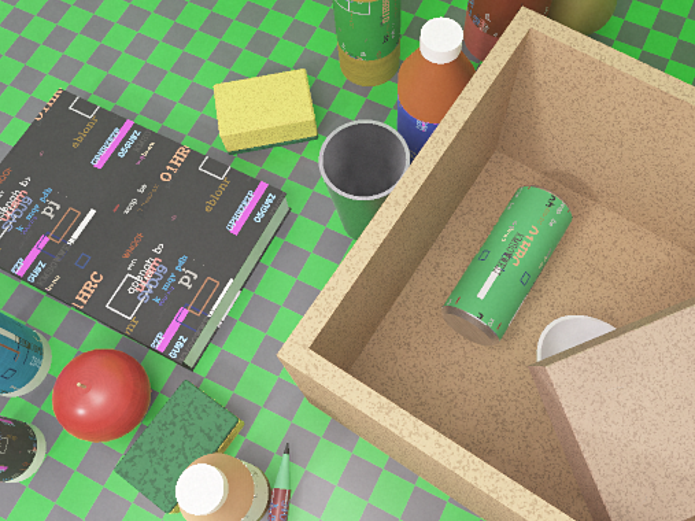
In camera coordinates, the book at [124, 225] has a depth of 589 millimetres.
The distance between the camera and pixel [170, 328] comes out to 552 millimetres.
Of pixel [126, 314] and pixel [672, 425], the shallower in depth is pixel [672, 425].
The distance between the lens and pixel [522, 268] is 531 millimetres.
The book at [124, 225] and pixel [672, 425] are 452 millimetres apart.
The depth at pixel [550, 67] is 493 millimetres.
Pixel [550, 292] lies at roughly 574 millimetres from the camera.
